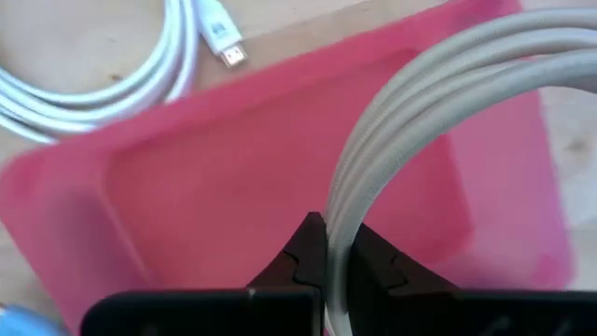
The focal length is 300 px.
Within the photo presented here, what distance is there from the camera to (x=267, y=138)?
0.199m

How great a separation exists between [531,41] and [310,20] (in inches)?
6.03

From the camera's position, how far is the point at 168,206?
0.190m

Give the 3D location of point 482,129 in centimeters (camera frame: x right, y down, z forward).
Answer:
(12.8, -2.9, 21.1)

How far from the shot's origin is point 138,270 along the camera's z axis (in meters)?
0.187

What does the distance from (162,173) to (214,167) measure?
3.1cm

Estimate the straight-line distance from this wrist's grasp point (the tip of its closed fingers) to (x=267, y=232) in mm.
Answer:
105

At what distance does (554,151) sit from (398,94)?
265mm

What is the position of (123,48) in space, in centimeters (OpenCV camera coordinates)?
(-10.4, -7.2, 17.4)

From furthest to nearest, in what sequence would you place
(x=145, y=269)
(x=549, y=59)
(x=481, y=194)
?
(x=481, y=194), (x=145, y=269), (x=549, y=59)

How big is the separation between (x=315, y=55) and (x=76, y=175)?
0.538ft

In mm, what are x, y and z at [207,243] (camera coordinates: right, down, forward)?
(-62, 47, 198)

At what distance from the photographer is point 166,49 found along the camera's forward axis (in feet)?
0.563

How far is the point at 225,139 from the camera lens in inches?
7.59

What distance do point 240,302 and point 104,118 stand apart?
17.4 cm

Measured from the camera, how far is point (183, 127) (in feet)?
0.605

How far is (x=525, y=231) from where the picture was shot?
20.8 centimetres

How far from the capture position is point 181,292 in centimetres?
3.6

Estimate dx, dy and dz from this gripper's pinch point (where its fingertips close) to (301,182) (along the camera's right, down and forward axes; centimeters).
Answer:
(-1.0, -1.1, 9.8)

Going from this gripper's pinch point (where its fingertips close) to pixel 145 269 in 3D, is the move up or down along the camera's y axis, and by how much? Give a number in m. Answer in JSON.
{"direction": "down", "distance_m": 0.042}

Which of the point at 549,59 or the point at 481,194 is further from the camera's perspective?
the point at 481,194

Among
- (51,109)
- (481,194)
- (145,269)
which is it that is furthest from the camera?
(481,194)

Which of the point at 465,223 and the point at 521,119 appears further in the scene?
the point at 465,223

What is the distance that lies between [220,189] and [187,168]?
2.4cm

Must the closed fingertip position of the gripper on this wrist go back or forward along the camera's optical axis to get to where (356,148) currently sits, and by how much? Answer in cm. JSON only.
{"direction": "back", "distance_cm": 2.6}

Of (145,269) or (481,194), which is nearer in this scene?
(145,269)

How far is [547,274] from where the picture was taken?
0.200 meters
